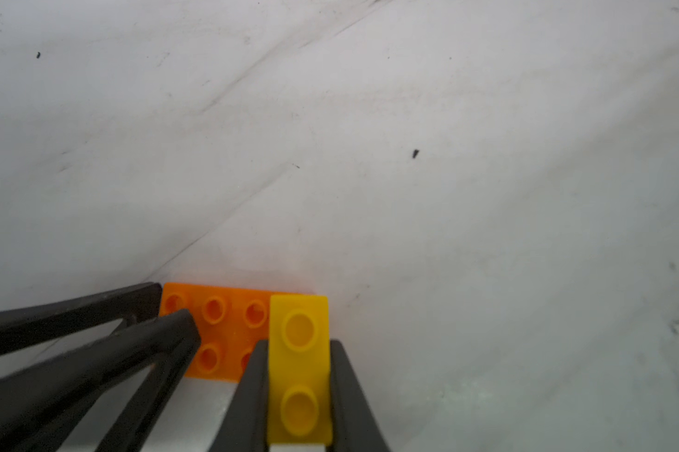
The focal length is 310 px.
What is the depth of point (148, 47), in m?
0.17
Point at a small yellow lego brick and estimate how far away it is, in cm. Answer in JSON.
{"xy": [300, 417], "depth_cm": 7.5}
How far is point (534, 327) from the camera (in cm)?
12.4
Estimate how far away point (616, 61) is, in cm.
15.0
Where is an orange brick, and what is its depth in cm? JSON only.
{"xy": [231, 311], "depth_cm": 11.5}
